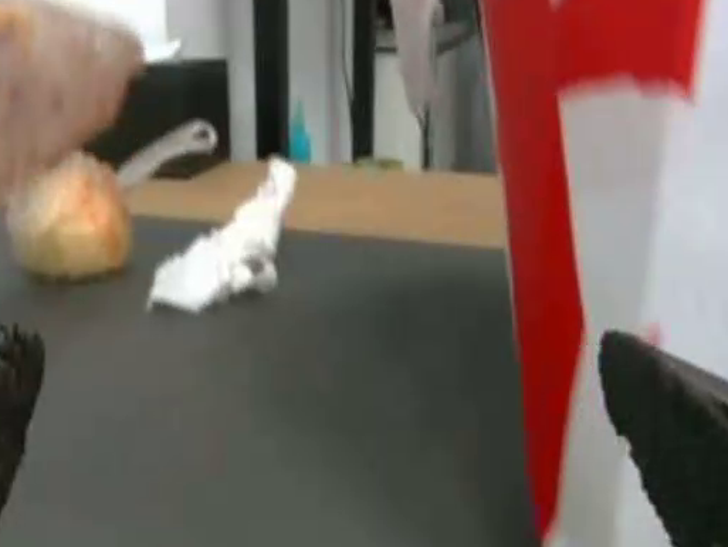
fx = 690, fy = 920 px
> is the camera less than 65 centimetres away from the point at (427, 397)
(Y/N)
Y
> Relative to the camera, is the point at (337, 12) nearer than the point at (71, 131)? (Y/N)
N
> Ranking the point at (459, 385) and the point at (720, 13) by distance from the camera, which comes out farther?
Checking the point at (459, 385) against the point at (720, 13), the farther from the camera turns out to be the point at (459, 385).
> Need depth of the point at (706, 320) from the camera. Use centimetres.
The camera sees the point at (706, 320) at a depth of 17 centimetres.
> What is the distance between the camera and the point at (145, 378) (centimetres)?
The point at (145, 378) has a depth from the camera of 38 centimetres.
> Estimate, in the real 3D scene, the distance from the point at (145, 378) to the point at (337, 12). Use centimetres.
The actual distance between the point at (145, 378) and the point at (337, 12) is close to 122 centimetres.
